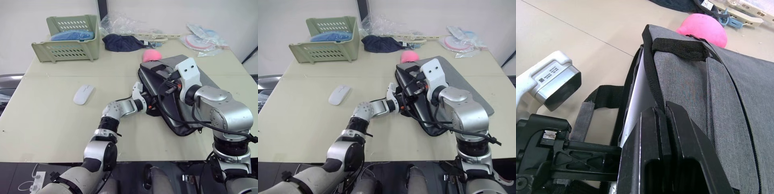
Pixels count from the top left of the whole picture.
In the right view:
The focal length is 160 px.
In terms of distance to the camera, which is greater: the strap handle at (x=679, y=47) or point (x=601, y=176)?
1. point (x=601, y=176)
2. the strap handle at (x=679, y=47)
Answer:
2.
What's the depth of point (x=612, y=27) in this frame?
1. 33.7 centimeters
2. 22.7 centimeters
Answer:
1.
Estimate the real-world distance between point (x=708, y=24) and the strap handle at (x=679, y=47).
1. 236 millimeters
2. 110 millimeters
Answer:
1.
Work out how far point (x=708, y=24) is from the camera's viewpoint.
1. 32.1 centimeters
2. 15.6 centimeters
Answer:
1.
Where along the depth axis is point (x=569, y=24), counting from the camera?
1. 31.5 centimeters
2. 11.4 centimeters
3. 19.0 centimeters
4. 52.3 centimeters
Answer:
1.
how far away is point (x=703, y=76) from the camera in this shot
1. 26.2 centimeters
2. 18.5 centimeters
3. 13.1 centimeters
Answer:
3.
